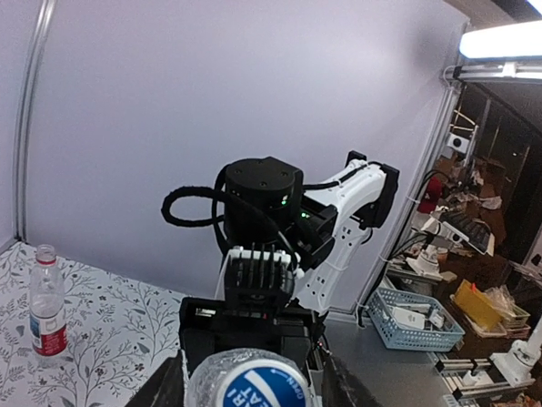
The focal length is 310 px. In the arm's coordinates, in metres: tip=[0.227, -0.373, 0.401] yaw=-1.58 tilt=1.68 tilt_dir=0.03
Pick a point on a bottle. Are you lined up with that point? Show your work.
Bottle: at (46, 284)
Spot straight below the gripper: (253, 371)
Gap right in the image ~ -0.248 m
Gap up in the image ~ 0.247 m
Image right, in the arm's axes = (cos(yaw), sin(yaw)) = (cos(-1.58), sin(-1.58)) = (-0.009, -1.000)
Image up, in the arm's axes = (-sin(yaw), cos(yaw)) = (1.000, -0.009)
Move = gap right * image right + gap up * image up = -0.248 * (-0.009, -1.000) + 0.247 * (1.000, -0.009) = (0.249, 0.246) m
Target = tip + move = (0.227, -0.373) + (0.249, 0.246) = (0.476, -0.127) m
Length of the move = sqrt(0.249**2 + 0.246**2) = 0.350 m
Lined up (within 0.02 m)? 0.350 >= 0.02, so no
